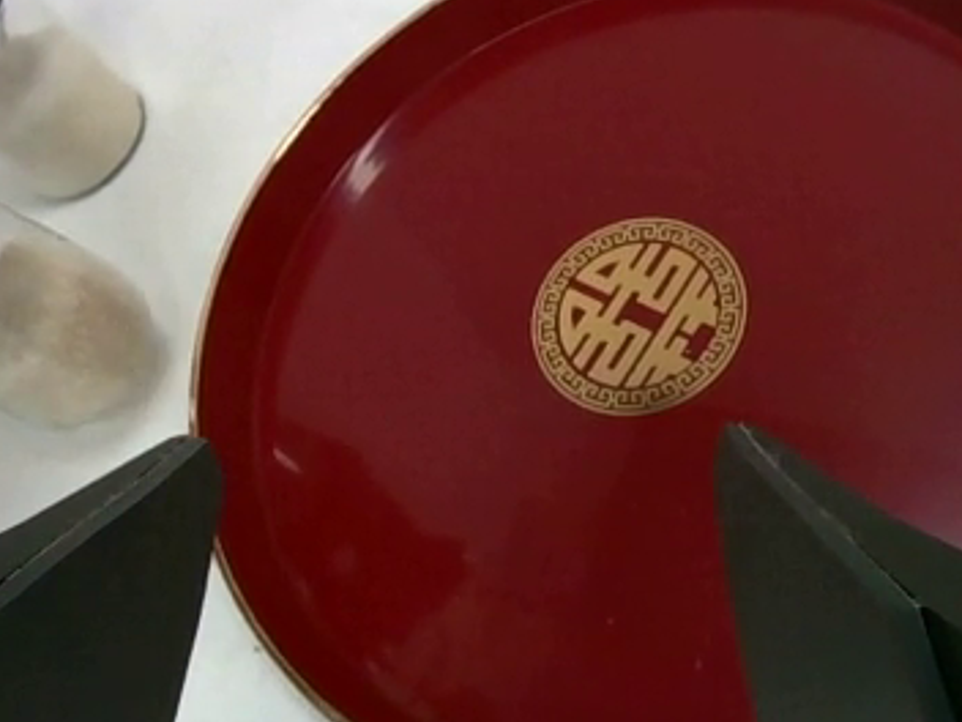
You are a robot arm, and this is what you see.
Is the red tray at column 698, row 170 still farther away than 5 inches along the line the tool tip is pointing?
Yes
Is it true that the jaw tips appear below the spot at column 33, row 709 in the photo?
No
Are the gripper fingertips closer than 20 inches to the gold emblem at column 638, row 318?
Yes
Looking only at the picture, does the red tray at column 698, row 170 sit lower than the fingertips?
No
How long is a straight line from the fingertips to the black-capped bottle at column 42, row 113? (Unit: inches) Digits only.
13.9
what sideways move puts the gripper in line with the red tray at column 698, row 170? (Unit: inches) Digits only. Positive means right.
2.9
